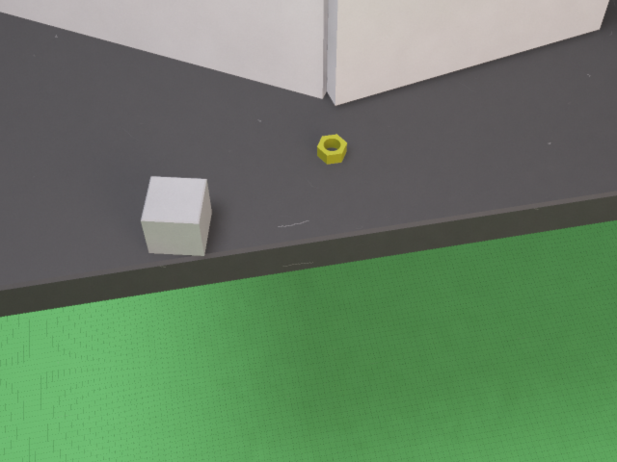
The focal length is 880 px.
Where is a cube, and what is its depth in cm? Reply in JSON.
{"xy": [176, 216], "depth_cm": 47.5}
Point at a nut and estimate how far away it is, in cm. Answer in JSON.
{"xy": [331, 143], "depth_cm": 54.4}
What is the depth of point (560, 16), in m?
0.582
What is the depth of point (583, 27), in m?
0.600
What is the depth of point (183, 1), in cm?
55.2
